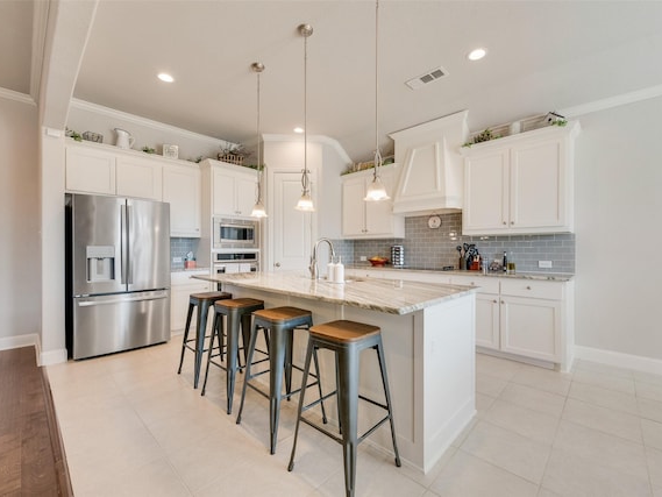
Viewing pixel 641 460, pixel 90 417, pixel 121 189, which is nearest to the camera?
pixel 641 460

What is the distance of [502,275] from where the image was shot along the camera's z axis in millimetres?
3233

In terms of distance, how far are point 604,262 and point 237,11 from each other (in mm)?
4136

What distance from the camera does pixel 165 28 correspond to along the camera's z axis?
8.36 feet

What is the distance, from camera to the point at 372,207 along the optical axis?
474 centimetres

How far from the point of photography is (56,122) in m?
3.11

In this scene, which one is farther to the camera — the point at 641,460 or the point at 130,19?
the point at 130,19

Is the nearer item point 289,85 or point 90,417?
point 90,417

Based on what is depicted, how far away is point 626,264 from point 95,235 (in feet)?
18.2

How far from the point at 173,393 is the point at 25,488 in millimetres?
997

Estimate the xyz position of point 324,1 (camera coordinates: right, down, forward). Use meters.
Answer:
(-0.05, -1.82, 2.26)

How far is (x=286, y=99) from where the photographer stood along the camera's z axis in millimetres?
3697

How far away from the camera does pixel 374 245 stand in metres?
5.17

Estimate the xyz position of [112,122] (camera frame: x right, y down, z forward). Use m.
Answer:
(-2.88, -1.66, 4.11)

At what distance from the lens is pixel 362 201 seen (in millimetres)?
4879

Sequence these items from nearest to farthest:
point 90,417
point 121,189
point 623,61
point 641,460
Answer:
point 641,460 < point 90,417 < point 623,61 < point 121,189

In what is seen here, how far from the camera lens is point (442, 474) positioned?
1640 mm

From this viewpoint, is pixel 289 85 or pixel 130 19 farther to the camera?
pixel 289 85

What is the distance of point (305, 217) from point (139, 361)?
2802 millimetres

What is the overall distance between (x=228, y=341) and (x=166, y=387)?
33.6 inches

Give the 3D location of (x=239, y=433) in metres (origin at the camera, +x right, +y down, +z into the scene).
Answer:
(-0.60, 1.22, 2.03)

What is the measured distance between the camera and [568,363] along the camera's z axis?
117 inches

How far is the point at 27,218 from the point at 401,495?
4.97 m
